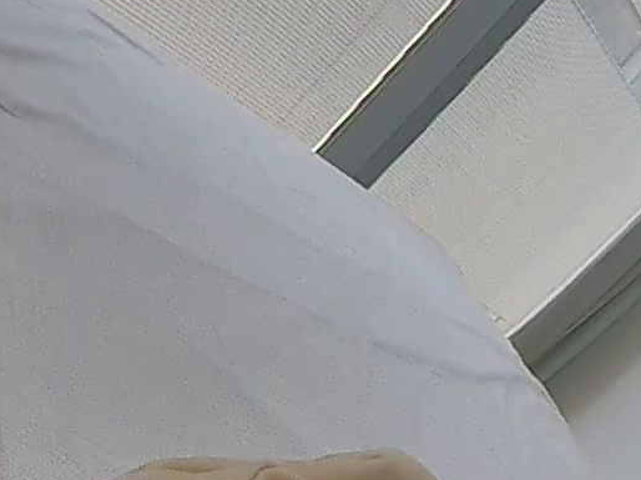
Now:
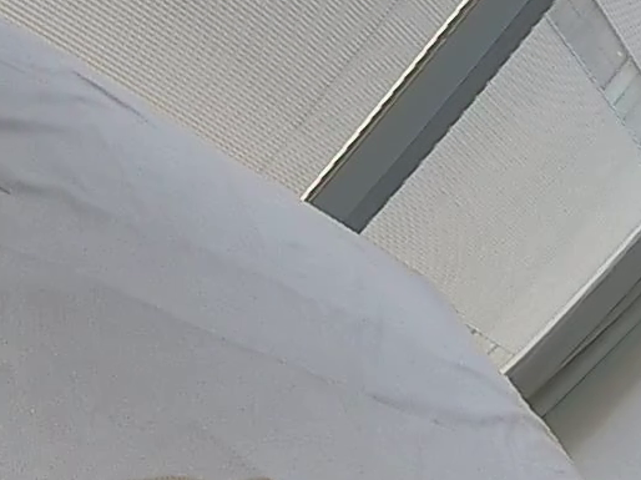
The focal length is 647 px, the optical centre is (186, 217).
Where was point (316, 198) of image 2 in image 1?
[325, 151]
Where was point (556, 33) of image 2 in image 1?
[575, 6]
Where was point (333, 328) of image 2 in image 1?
[337, 274]
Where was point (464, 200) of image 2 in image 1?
[475, 162]
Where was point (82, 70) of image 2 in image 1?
[95, 9]
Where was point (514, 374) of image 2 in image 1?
[516, 339]
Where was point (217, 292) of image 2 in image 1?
[222, 229]
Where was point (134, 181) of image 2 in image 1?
[143, 117]
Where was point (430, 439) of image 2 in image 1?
[430, 390]
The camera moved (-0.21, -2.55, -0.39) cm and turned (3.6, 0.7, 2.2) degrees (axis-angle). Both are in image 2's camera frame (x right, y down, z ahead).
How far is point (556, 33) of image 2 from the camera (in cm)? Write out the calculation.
Same point in image 1: (575, 6)
Lens distortion: too large to triangulate
Estimated depth ≈ 143.6 cm
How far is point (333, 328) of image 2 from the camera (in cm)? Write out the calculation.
Same point in image 1: (337, 274)
Lens distortion: small
Without the rotation = (337, 274) rotated by (-3.6, -0.7, -2.2) degrees = (333, 309)
Disparity in y = 309 − 328 = -19 px
Pixels from centre = 309 − 217 = 92 px
Depth = (focal length × move down − pixels from centre × move ahead) ÷ disparity = (647 × (-2.55) − 92 × (-0.39)) ÷ (-19) = (-1649.85 − (-35.88)) ÷ (-19) = -1613.97 ÷ (-19) = 84.9 cm
